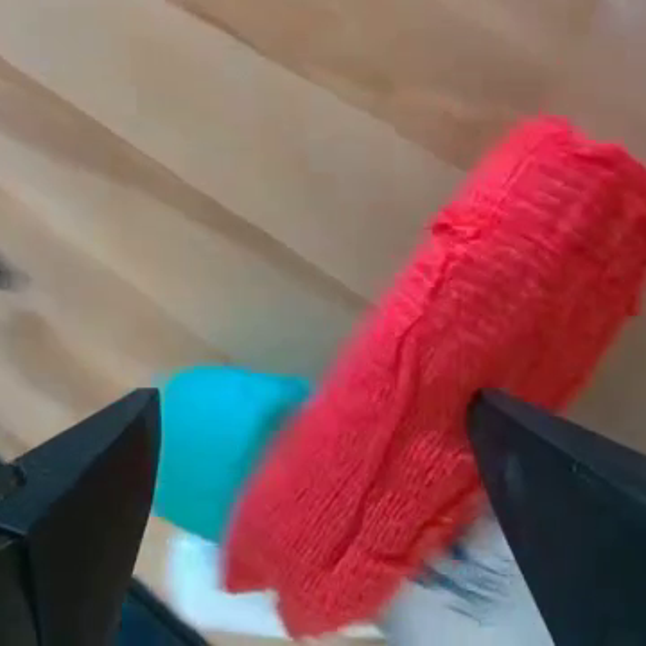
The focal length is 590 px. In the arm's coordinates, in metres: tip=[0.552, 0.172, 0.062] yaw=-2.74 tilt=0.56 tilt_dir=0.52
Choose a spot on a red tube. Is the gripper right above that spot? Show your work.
Red tube: at (478, 359)
Going straight down, the gripper lands at: (361, 394)
Offset right in the picture ≈ 0.020 m
Offset up in the picture ≈ 0.008 m
Picture right, in the arm's axes = (cos(yaw), sin(yaw)) = (cos(-2.74), sin(-2.74)) = (-0.920, -0.391)
Picture up, in the arm's axes = (-sin(yaw), cos(yaw)) = (0.391, -0.920)
Move = offset right · picture right + offset up · picture up = 0.020 · (-0.920, -0.391) + 0.008 · (0.391, -0.920) = (-0.015, -0.015) m
New position = tip + move = (0.552, 0.172) + (-0.015, -0.015) = (0.537, 0.157) m
Length of the move = √((-0.015)² + (-0.015)²) = 0.021 m
Lined up (within 0.02 m)? 0.021 ≥ 0.02, so no
